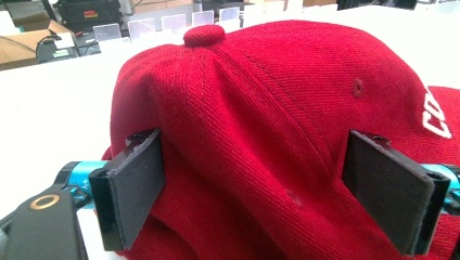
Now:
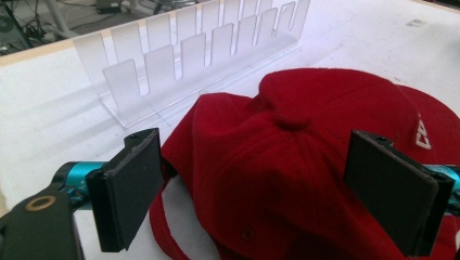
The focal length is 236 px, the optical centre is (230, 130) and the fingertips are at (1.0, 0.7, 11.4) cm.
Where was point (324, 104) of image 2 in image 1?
[255, 35]
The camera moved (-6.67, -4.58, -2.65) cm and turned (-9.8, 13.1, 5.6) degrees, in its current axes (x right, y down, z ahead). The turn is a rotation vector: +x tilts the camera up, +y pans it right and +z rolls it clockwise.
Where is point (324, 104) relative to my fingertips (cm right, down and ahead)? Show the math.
Same point in image 1: (255, 35)
Lens distortion: small
Corrected for the turn = (255, 35) rotated by (9.8, -13.1, -5.6) degrees = (188, -16)
Parallax in x = 188 - 324 = -136 px
Pixels from centre = 188 - 230 = -42 px
Depth = (focal length * move right - pixels from centre * move ahead) / parallax = (236 * (-6.67) - (-42) * (-2.65)) / (-136) = (-1574.12 - 111.3) / (-136) = -1685.42 / (-136) = 12.4 cm
Right of the camera = (x - centre x) * depth / focal length = (324 - 230) * 12.4 / 236 = 4.9 cm
Down from the camera = (y - centre y) * depth / focal length = (104 - 130) * 12.4 / 236 = -1.4 cm
Offset = (right, down, depth) - fingertips = (4.9, -1.4, 12.4) - (1.0, 0.7, 11.4) = (3.9, -2.1, 1.0) cm
Between the fingers? no
